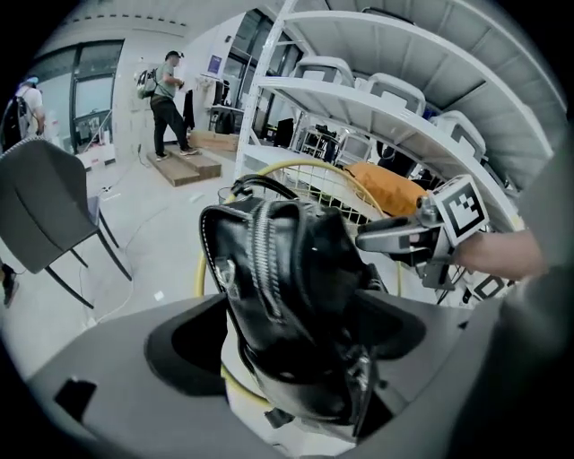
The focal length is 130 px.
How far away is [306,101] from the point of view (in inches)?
28.67

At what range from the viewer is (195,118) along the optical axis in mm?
2646

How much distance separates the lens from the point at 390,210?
41.5 cm

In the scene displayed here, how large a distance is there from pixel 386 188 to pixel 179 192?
1868 millimetres

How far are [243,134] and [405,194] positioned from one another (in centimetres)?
83.2

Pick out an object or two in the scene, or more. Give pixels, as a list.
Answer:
- bag [287, 287]
- person [166, 99]

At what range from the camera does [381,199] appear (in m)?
0.395

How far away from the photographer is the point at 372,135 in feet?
2.651

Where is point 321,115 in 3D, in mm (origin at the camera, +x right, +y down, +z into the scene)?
(273, -942, 925)

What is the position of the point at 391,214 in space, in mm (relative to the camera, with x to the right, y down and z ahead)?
(386, -49, 438)

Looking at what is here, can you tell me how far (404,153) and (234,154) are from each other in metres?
2.771

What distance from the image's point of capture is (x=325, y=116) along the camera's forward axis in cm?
92.1

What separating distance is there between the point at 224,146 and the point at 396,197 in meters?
2.939

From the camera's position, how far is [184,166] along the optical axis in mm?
1715

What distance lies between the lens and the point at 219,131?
2.194 metres
